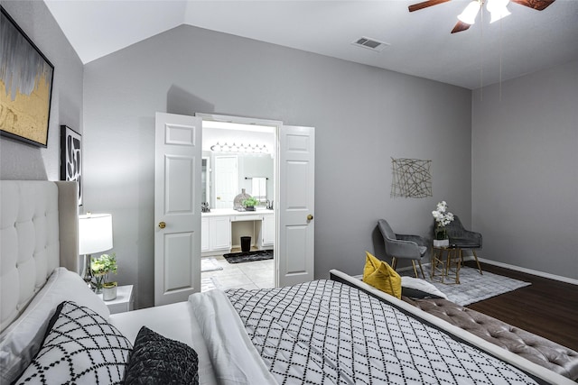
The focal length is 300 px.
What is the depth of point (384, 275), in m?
2.145
